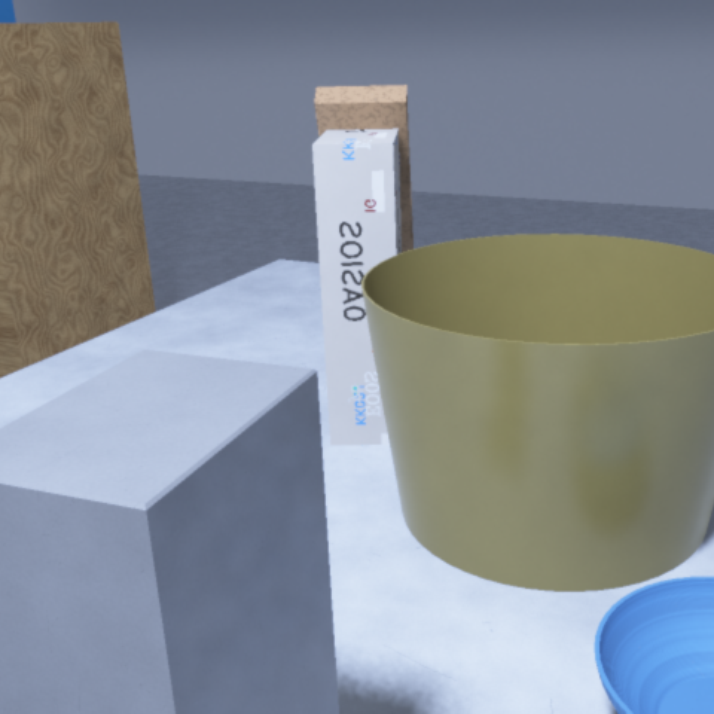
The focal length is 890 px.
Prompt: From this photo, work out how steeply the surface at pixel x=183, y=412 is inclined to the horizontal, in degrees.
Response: 0

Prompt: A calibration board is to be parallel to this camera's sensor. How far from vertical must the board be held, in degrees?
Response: 20

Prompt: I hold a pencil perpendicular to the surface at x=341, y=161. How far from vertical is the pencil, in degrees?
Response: 90

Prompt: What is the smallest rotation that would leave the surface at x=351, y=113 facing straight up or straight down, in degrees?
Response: 60

